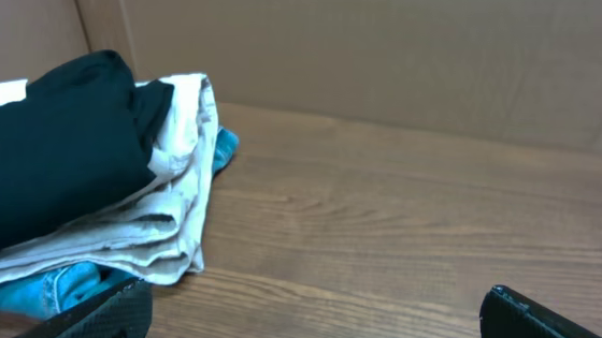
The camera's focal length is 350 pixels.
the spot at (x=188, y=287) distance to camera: 29.8 centimetres.
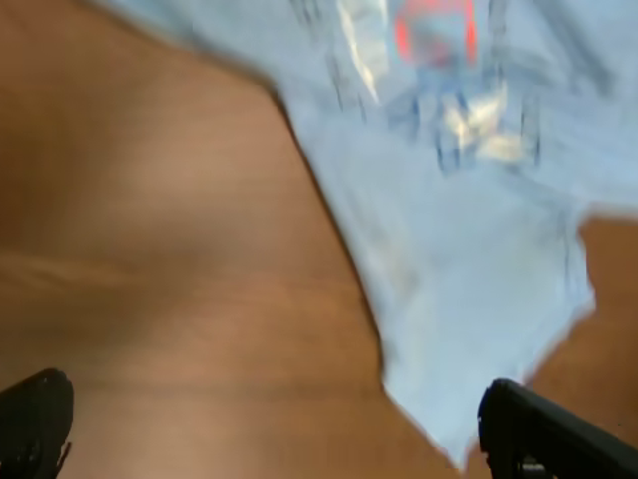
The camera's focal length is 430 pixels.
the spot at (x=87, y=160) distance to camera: 22.8 centimetres.
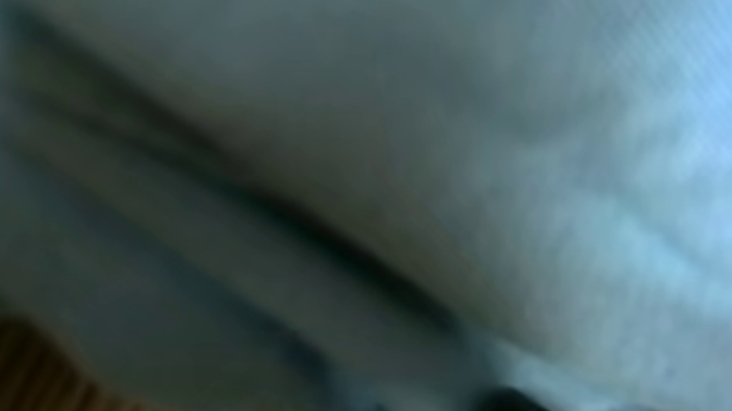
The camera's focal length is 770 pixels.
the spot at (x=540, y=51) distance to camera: 9.7 centimetres.
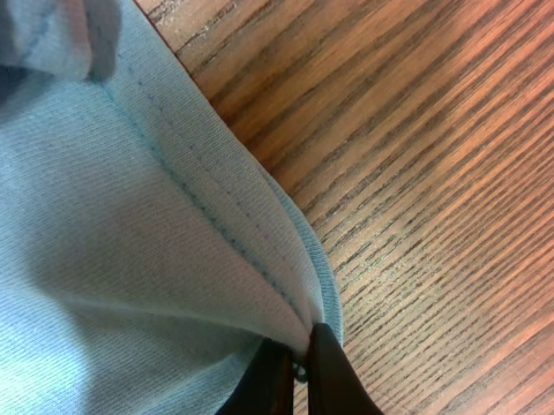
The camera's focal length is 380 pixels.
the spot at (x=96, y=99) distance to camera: 7.8 centimetres.
